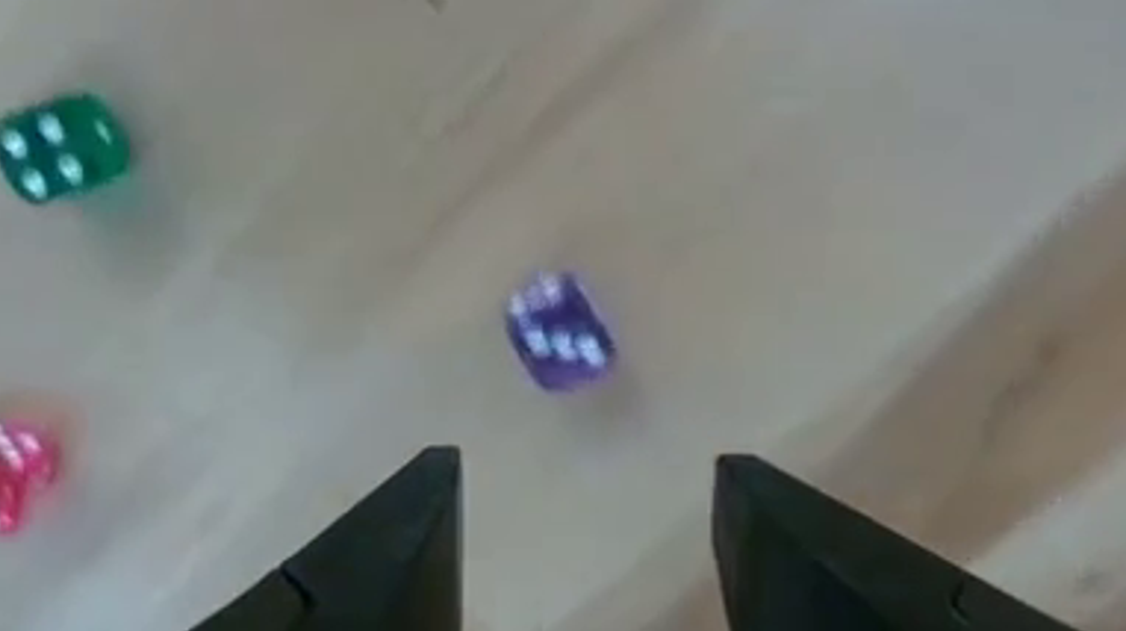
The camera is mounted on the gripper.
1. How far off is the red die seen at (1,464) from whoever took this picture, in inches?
around 6.1 in
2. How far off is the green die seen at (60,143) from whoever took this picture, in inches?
around 5.4 in
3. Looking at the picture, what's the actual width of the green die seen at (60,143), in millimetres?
around 18 mm
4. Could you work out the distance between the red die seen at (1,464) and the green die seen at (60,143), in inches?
around 2.2 in
